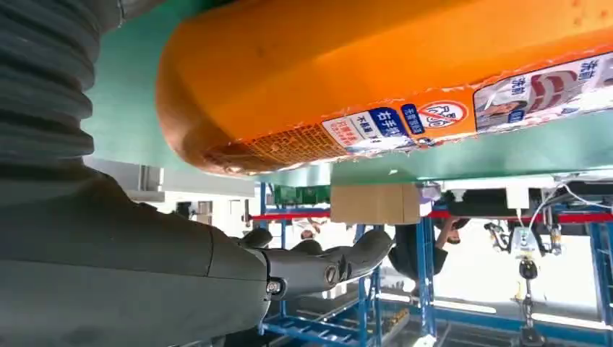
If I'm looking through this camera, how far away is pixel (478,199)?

Around 86.5 cm.

